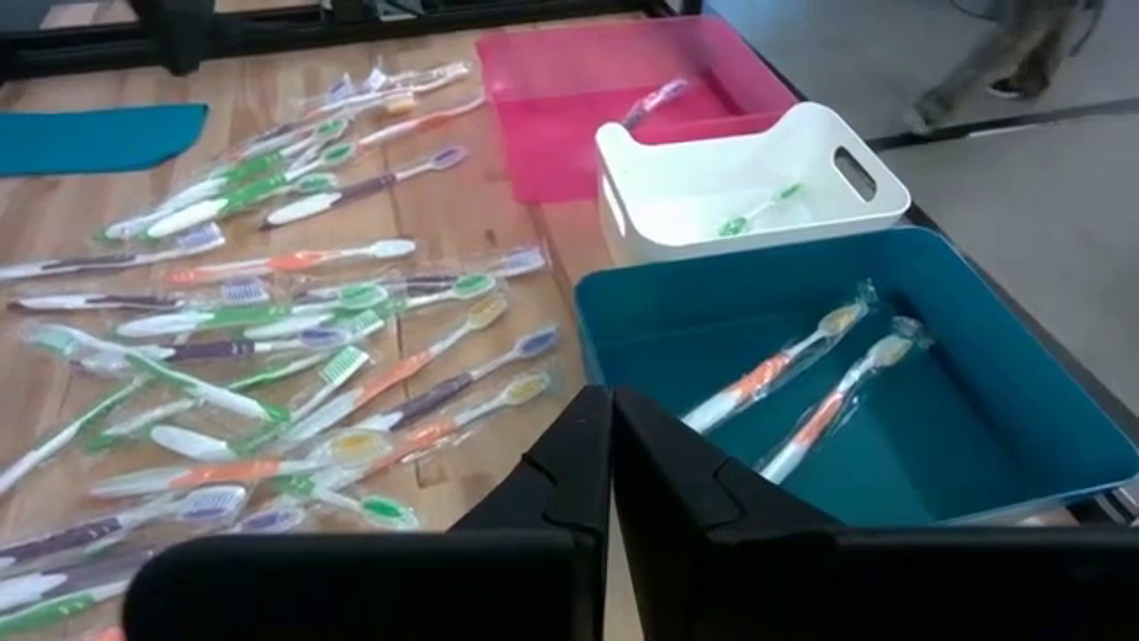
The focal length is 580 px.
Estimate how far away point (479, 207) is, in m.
0.49
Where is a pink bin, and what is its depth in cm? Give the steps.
Pixel: (566, 77)
Endpoints: (498, 121), (784, 88)
Span in pixels = √((784 − 498)² + (121 − 88)²) = 288 px
True span ≈ 26.8 cm
Depth = focal length × true span ÷ span in pixels = 580 × 26.8 ÷ 288 = 54.0 cm
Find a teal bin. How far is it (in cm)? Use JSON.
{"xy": [979, 435], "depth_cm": 36.1}
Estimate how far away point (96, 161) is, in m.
0.52
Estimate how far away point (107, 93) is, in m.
0.59
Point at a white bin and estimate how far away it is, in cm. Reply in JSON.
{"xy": [682, 186], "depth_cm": 48.8}
